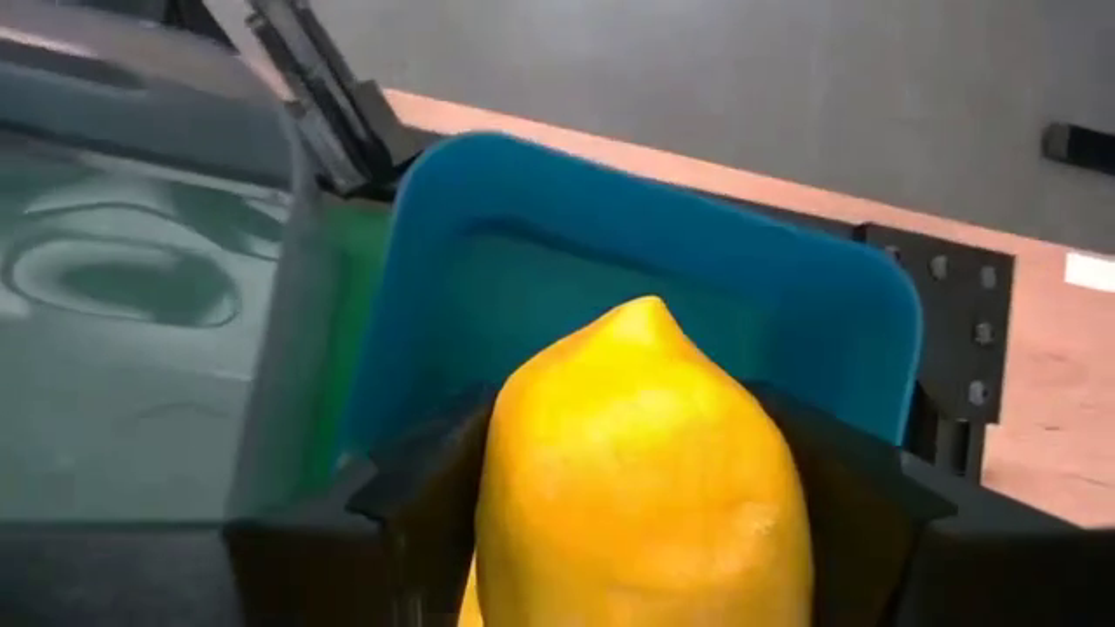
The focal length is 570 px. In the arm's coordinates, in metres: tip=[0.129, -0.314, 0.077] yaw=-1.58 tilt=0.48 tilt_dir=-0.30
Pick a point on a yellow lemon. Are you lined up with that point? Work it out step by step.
Yellow lemon: at (645, 471)
Where the gripper would land: (607, 410)
Error right in the image ≈ -0.004 m
Error up in the image ≈ -0.005 m
Image right, in the arm's axes = (cos(yaw), sin(yaw)) = (cos(-1.58), sin(-1.58)) = (-0.009, -1.000)
Image up, in the arm's axes = (-sin(yaw), cos(yaw)) = (1.000, -0.009)
Move = error right · image right + error up · image up = -0.004 · (-0.009, -1.000) + (-0.005) · (1.000, -0.009) = (-0.005, 0.004) m
Target = tip + move = (0.129, -0.314) + (-0.005, 0.004) = (0.124, -0.310) m
Distance to move = √((-0.005)² + 0.004²) = 0.006 m
Lined up (within 0.02 m)? 0.006 < 0.02, so yes
